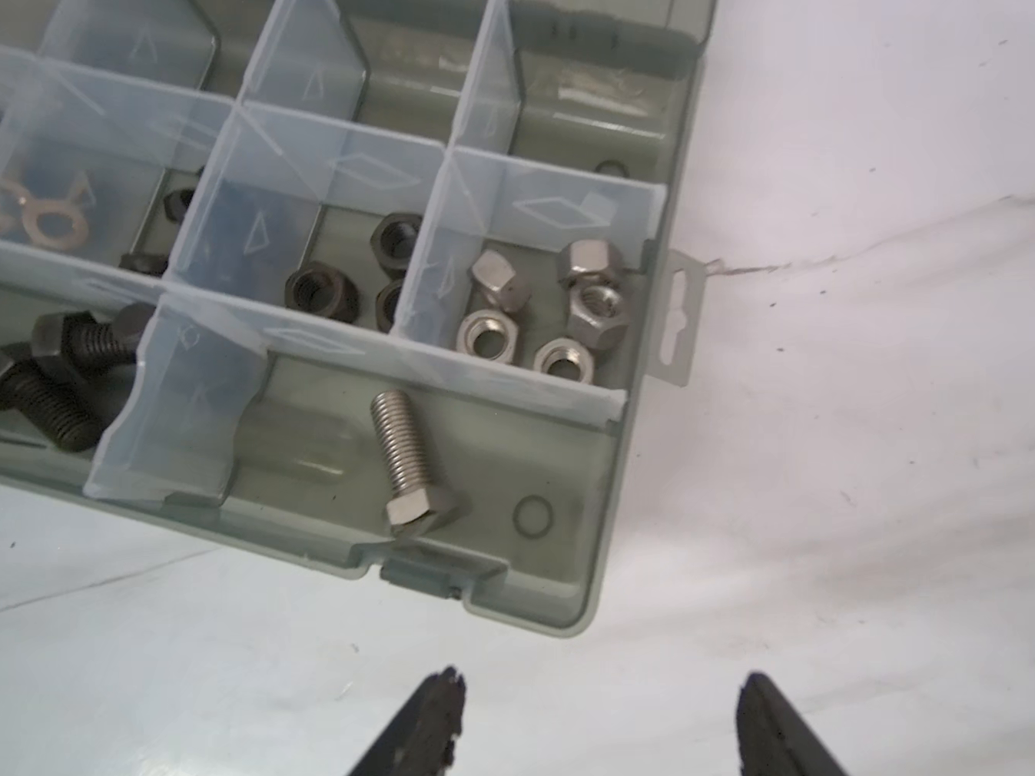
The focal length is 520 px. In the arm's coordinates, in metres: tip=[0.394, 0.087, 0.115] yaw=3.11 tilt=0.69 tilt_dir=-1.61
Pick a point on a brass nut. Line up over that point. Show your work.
Brass nut: at (37, 213)
Where the gripper would land: (586, 619)
Error right in the picture ≈ -0.194 m
Error up in the picture ≈ 0.134 m
Picture right, in the arm's axes = (cos(yaw), sin(yaw)) = (cos(3.11), sin(3.11)) = (-1.000, 0.032)
Picture up, in the arm's axes = (-sin(yaw), cos(yaw)) = (-0.032, -1.000)
Move = error right × picture right + error up × picture up = -0.194 × (-1.000, 0.032) + 0.134 × (-0.032, -1.000) = (0.190, -0.140) m
Target = tip + move = (0.394, 0.087) + (0.190, -0.140) = (0.584, -0.053) m
Distance to move = √(0.190² + (-0.140)²) = 0.236 m
Already lined up (within 0.02 m)? 0.236 ≥ 0.02, so no
